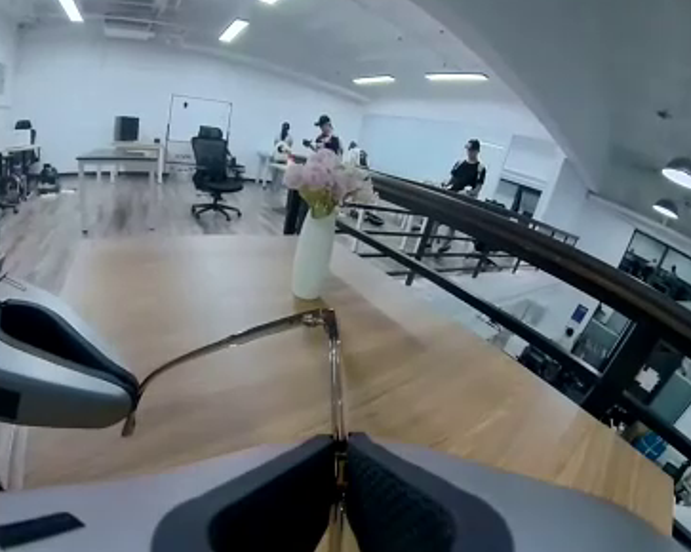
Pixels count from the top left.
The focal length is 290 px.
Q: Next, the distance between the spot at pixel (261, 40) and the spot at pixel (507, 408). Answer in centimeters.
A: 636.6 centimeters.
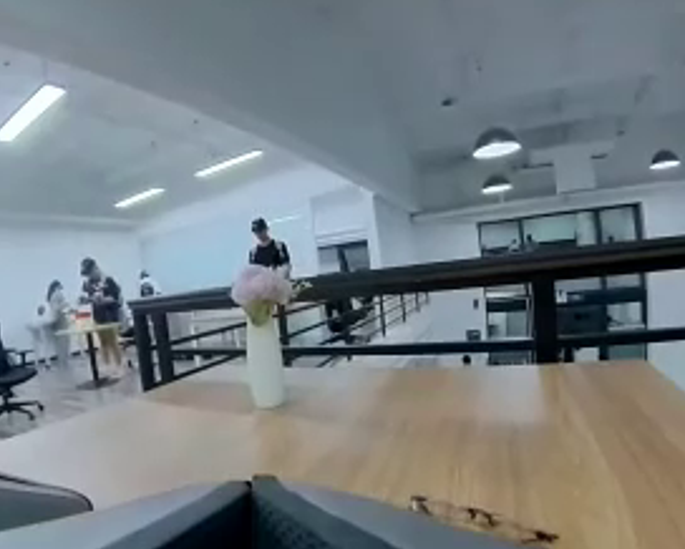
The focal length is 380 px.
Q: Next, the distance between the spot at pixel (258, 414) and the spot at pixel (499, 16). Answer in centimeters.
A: 425.8 centimeters.
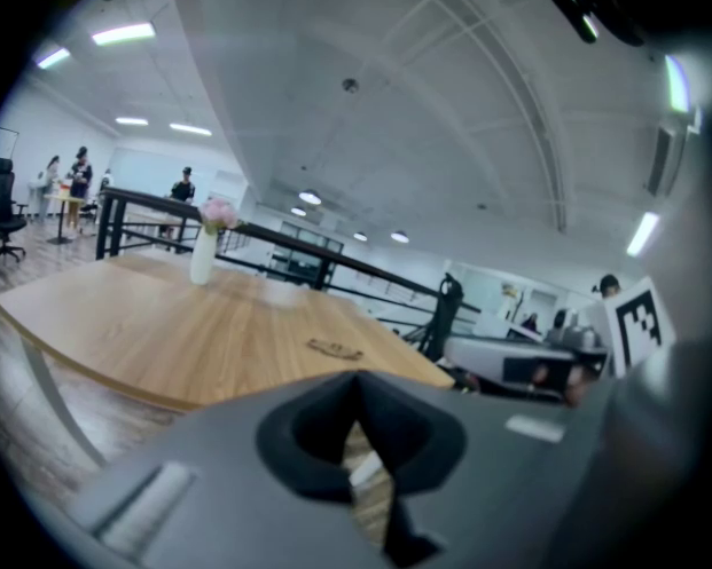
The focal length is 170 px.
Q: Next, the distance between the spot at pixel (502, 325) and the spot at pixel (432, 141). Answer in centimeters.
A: 319.7 centimeters.
